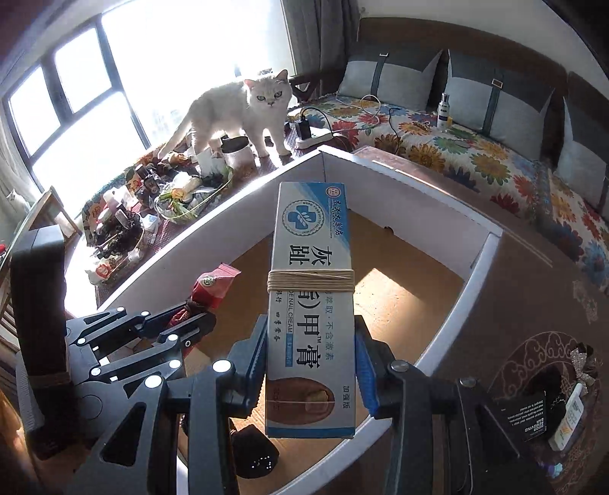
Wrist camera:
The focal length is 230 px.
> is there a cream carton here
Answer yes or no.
Yes
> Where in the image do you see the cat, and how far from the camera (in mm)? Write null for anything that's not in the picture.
x=247, y=110, 567 millimetres
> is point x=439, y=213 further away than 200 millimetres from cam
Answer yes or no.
Yes
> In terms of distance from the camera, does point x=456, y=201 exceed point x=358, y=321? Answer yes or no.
Yes
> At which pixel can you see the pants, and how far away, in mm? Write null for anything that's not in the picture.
null
